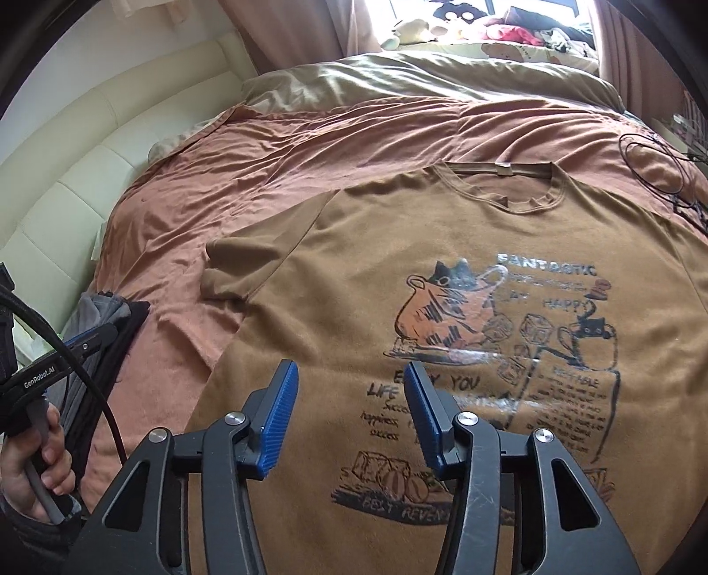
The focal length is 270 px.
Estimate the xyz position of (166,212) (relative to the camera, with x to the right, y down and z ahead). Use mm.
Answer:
(-433, -203, 527)

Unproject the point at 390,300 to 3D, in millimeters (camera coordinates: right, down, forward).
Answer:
(31, -1, 246)

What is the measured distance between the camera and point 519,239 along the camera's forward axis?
24.0cm

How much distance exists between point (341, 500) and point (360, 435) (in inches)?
1.87

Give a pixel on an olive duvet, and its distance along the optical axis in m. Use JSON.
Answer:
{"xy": [421, 75], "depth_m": 0.642}

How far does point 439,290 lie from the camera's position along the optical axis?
24.0 centimetres

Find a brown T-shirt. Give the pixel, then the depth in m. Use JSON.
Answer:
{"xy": [363, 248], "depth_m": 0.290}

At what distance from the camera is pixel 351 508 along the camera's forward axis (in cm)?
14.6

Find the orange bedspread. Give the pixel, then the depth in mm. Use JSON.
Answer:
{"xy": [275, 146], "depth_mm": 634}

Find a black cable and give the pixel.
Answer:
[651, 164]

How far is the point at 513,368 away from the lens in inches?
6.88

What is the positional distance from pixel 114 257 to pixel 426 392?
2.632 ft

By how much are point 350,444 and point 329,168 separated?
1.548 ft

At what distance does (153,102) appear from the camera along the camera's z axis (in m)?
0.65

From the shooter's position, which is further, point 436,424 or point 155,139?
point 155,139

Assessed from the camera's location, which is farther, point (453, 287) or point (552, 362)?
point (453, 287)

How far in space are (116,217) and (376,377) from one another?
0.84 metres

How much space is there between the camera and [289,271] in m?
0.29

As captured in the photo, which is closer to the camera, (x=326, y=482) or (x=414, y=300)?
(x=326, y=482)

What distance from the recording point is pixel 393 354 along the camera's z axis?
21.3 centimetres

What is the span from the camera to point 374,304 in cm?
24.7

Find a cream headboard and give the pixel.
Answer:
(67,186)
